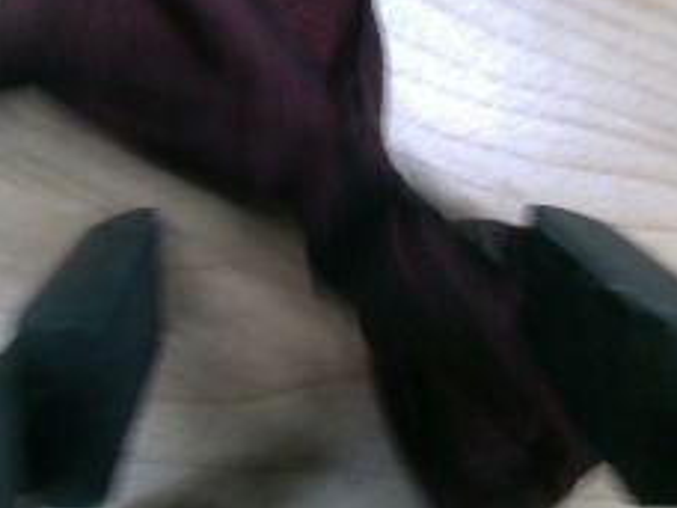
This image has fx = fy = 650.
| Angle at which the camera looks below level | 73° |
